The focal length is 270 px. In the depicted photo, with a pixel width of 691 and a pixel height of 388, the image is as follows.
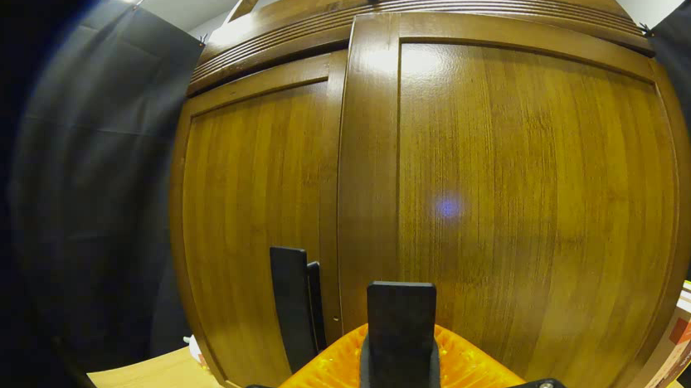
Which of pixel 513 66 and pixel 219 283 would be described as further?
pixel 219 283

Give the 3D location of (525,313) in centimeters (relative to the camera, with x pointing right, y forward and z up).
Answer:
(10.5, 11.8, -8.4)

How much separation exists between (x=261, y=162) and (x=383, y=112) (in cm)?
10.4

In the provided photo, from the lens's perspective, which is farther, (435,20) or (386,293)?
(435,20)

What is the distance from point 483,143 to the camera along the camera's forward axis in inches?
5.20

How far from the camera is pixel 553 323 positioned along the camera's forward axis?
0.359ft

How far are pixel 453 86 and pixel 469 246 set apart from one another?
10.9cm

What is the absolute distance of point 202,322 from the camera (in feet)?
0.766

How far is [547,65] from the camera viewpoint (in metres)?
0.117

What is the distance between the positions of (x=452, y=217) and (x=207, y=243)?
21.3cm

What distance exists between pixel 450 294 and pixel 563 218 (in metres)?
0.085

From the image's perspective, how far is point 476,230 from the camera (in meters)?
0.132

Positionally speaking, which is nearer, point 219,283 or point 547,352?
point 547,352

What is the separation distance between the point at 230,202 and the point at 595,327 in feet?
0.993

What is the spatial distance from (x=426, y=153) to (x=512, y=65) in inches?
3.57

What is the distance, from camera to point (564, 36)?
0.107 meters

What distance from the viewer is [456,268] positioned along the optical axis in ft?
0.440

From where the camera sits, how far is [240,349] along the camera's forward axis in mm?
212

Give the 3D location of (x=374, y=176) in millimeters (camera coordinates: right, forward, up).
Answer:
(16, 147, 11)

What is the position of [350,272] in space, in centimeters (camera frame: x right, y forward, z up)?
(0.2, 14.5, -5.0)

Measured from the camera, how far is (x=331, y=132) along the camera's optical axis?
0.562ft
